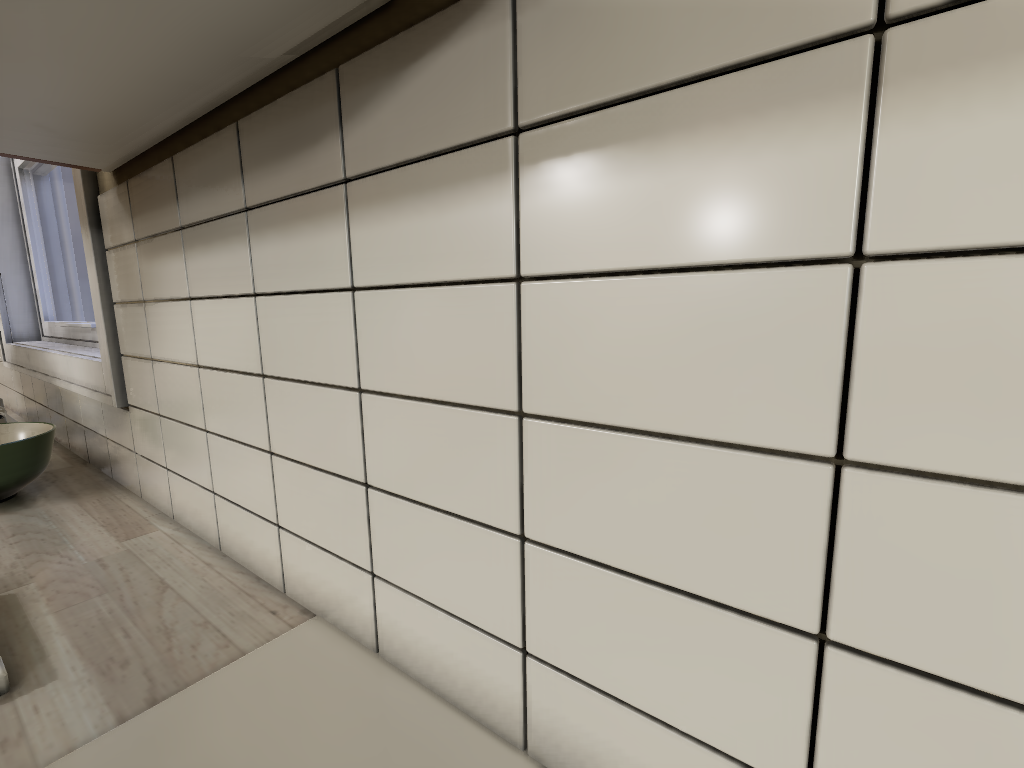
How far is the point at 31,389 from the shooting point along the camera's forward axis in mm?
1195

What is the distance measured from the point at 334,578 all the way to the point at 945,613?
40.9 cm

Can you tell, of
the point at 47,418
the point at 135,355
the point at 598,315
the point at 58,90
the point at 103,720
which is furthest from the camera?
the point at 47,418

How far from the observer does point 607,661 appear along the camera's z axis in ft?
0.851

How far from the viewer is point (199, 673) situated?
15.19 inches

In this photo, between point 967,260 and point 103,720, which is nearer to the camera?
point 967,260

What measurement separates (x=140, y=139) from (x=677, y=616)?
673 mm

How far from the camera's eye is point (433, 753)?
0.309m

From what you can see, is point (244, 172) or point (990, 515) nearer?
point (990, 515)

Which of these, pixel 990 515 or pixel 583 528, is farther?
pixel 583 528

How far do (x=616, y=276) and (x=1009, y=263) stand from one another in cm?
13.1

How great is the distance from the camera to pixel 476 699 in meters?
0.330

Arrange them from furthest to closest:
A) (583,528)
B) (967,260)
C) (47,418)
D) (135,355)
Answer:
(47,418)
(135,355)
(583,528)
(967,260)

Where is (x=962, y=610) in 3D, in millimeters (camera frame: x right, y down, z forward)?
(156, 78, 166)

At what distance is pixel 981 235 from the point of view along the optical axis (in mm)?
151

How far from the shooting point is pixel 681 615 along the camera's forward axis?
9.05 inches

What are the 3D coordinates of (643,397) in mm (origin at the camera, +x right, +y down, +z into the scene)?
(62, 6, 226)

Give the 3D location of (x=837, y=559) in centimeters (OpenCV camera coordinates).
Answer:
(12.7, 6.8, 18.7)

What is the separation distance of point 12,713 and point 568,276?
501 mm

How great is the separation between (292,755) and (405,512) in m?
0.163

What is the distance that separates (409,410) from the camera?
1.083ft

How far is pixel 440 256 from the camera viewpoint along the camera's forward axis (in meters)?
0.293

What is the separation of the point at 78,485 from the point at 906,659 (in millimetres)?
1086
